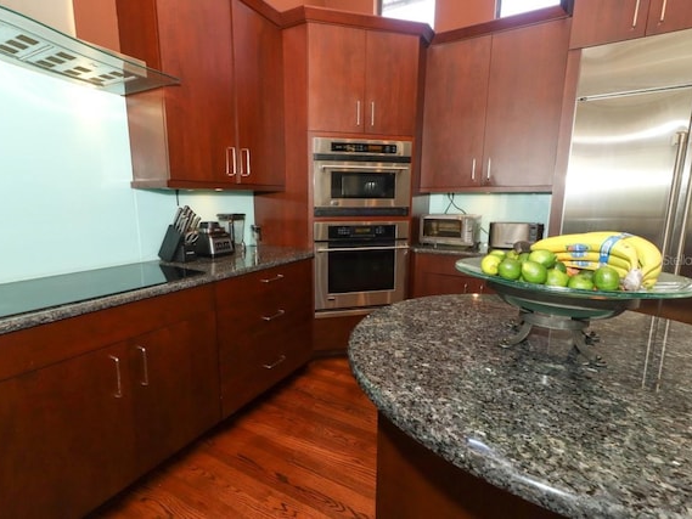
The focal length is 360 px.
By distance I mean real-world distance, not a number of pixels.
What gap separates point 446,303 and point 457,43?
228 centimetres

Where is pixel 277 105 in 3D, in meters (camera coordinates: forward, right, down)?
(2.43, -0.47, -1.06)

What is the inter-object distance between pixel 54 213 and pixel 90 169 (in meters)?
0.28

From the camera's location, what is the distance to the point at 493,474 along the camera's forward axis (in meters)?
0.49

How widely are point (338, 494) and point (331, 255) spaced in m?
1.47

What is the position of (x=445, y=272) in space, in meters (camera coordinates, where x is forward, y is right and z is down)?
(2.70, 0.75, 0.10)

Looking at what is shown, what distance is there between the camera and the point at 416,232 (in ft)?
9.52

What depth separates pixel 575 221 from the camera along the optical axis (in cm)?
226

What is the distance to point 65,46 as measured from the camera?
130cm

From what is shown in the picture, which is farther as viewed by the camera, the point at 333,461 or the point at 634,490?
the point at 333,461

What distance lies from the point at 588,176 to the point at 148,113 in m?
2.50

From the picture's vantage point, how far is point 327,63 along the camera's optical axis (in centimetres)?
238

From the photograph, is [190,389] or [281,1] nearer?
[190,389]

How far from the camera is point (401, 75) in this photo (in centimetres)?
256

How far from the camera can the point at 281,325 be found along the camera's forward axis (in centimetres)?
222

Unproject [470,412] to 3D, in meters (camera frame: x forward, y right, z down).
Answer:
(0.61, 0.21, 0.26)

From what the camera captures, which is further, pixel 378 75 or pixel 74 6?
pixel 378 75

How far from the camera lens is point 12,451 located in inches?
41.4

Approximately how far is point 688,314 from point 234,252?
2.63m

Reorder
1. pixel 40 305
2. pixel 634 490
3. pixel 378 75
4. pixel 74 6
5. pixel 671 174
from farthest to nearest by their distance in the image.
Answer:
pixel 378 75 > pixel 671 174 > pixel 74 6 > pixel 40 305 > pixel 634 490

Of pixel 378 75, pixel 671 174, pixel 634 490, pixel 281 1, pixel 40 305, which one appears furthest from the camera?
pixel 281 1

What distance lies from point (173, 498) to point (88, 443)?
0.48 m

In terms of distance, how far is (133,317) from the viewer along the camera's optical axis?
1.35 meters
